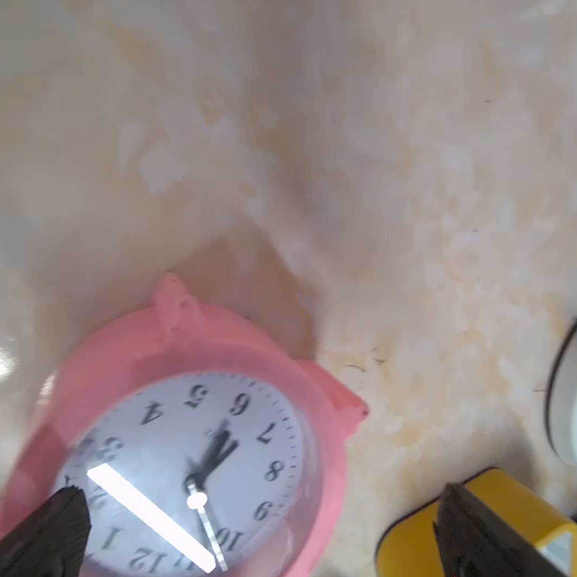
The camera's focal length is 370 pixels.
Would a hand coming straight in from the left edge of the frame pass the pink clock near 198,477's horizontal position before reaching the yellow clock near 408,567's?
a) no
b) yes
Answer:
b
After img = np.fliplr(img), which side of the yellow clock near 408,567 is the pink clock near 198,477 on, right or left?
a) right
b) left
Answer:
a
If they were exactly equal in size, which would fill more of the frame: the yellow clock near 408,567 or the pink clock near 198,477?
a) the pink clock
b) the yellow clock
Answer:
a
